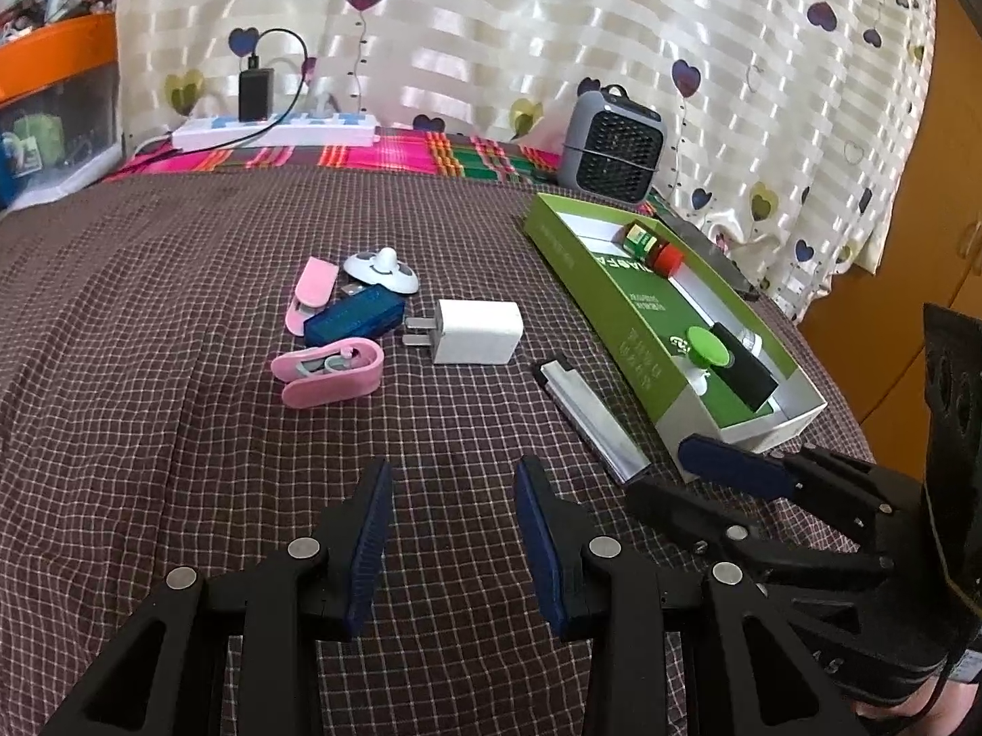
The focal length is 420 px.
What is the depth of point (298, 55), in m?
0.408
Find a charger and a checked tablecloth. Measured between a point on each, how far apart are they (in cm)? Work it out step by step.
Charger: pixel (478, 331), depth: about 18.9 cm
Checked tablecloth: pixel (146, 341), depth: about 17.7 cm
Gap in the image plane: about 17.2 cm
Depth gap = 18.9 - 17.7 = 1.2 cm
Total distance = sqrt(gap in the image plane^2 + depth gap^2) = sqrt(17.2^2 + 1.2^2) = 17.2 cm
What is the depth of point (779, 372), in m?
0.238
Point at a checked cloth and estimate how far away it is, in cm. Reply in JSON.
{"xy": [146, 408], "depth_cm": 15.0}
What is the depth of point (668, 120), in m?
0.515
